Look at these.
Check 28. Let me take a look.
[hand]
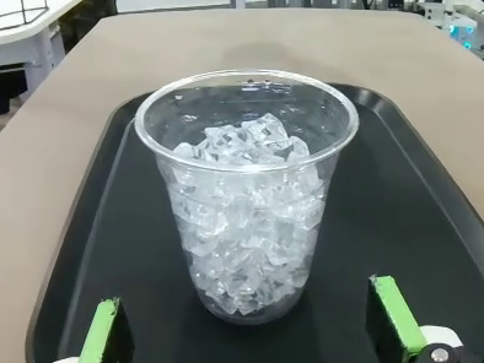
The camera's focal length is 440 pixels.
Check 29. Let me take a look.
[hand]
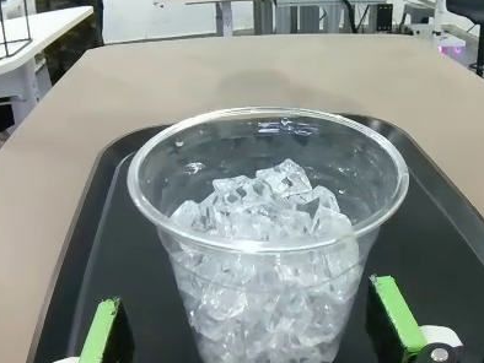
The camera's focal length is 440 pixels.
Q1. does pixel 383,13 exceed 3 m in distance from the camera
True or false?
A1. false

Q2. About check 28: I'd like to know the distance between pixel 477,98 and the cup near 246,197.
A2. Around 0.391 m.

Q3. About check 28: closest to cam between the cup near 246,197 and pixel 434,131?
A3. The nearer one is the cup near 246,197.

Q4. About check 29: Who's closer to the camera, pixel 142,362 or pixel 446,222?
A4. Pixel 142,362 is closer.

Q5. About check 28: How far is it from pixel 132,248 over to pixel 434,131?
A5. Straight line: 0.284 m.

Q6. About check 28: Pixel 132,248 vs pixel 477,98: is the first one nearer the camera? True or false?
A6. true

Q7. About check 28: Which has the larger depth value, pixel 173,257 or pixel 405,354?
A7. Pixel 173,257, I'd say.

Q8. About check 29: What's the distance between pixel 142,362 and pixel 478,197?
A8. I'd say 0.262 m.

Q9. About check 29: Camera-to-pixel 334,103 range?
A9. Approximately 0.453 m.

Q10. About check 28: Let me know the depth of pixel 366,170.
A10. Its depth is about 0.333 m.

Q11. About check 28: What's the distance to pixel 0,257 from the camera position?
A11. 0.263 m, roughly.

